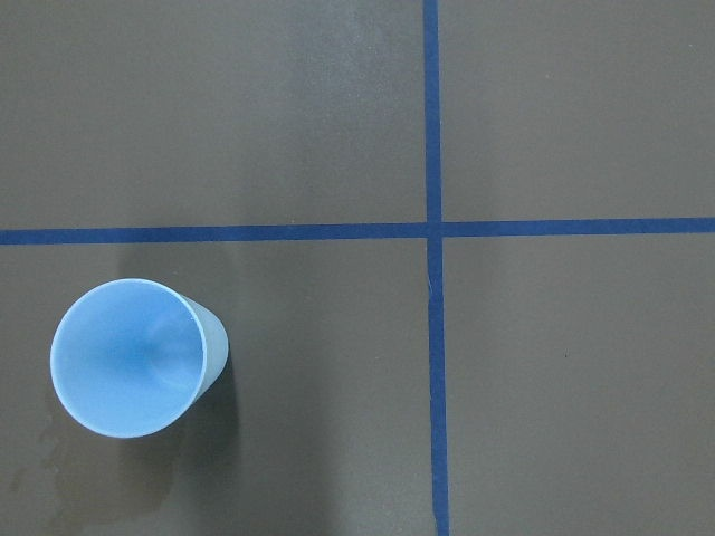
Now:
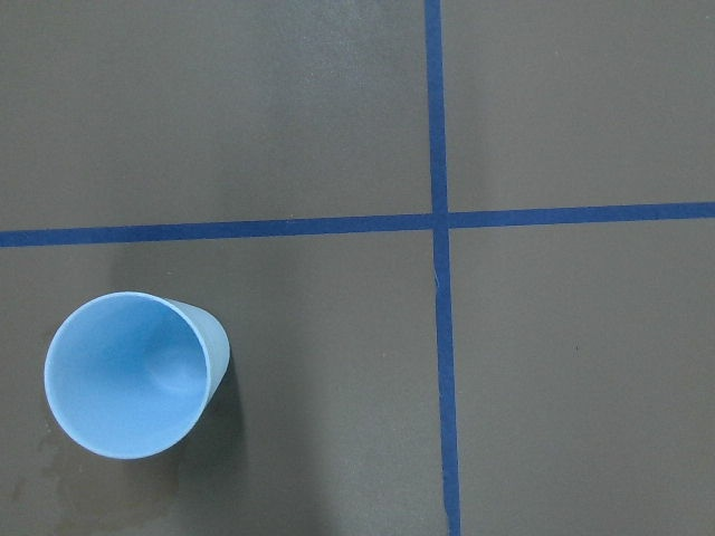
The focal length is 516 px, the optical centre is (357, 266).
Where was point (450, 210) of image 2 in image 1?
[444, 220]
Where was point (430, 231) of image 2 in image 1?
[425, 239]
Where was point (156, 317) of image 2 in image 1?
[160, 309]
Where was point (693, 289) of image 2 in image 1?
[680, 302]
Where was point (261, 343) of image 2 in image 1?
[259, 342]
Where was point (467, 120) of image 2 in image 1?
[461, 136]
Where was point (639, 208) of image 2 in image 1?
[626, 222]
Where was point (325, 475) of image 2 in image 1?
[317, 475]
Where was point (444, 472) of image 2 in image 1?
[434, 477]
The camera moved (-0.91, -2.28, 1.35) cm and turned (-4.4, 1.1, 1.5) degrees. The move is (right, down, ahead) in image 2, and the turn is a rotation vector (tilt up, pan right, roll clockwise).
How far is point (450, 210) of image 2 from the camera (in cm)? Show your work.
Same point in image 1: (444, 220)
Lens distortion: small
With the camera's turn undone = (444, 220) rotated by (4.4, -1.1, -1.5) degrees = (433, 178)
Parallax in y = 178 - 210 = -32 px
Pixels from centre = 178 - 266 = -88 px
Depth = (focal length · move down - pixels from centre · move ahead) / parallax = (516 · (-2.28) - (-88) · 1.35) / (-32) = (-1176.48 - (-118.8)) / (-32) = -1057.68 / (-32) = 33.1 cm
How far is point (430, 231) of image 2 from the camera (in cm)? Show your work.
Same point in image 1: (425, 239)
Lens distortion: small
With the camera's turn undone = (425, 239) rotated by (4.4, -1.1, -1.5) degrees = (414, 197)
Parallax in y = 197 - 231 = -34 px
Pixels from centre = 197 - 266 = -69 px
Depth = (focal length · move down - pixels from centre · move ahead) / parallax = (516 · (-2.28) - (-69) · 1.35) / (-34) = (-1176.48 - (-93.15)) / (-34) = -1083.33 / (-34) = 31.9 cm
